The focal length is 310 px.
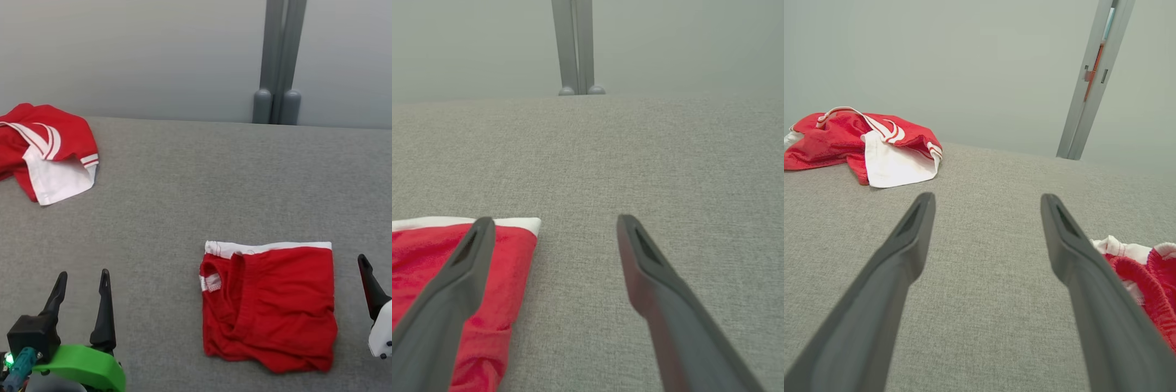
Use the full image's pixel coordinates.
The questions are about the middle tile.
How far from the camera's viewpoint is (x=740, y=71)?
651 millimetres

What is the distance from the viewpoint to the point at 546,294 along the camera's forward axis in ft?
0.670

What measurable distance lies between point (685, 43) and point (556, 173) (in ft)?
1.592

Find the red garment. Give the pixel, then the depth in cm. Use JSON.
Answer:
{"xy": [395, 300], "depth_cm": 17.3}

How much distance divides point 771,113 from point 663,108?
0.110 metres

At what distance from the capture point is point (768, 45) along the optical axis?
2.008 ft

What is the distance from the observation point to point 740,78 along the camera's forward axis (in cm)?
65.9

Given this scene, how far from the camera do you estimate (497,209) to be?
256mm

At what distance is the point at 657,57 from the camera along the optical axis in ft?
2.113

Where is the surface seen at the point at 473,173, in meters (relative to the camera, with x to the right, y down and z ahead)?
(-0.114, -0.022, 0.292)

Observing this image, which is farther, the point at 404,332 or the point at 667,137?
the point at 667,137

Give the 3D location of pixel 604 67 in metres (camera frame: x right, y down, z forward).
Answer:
(0.034, -0.274, 0.667)

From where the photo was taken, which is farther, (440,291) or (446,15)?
(446,15)

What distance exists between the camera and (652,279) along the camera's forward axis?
8.3cm

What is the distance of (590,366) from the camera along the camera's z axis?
0.579ft

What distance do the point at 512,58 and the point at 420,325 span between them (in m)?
0.701

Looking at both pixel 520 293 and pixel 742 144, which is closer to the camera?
pixel 520 293

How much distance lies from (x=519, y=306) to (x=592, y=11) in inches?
23.21
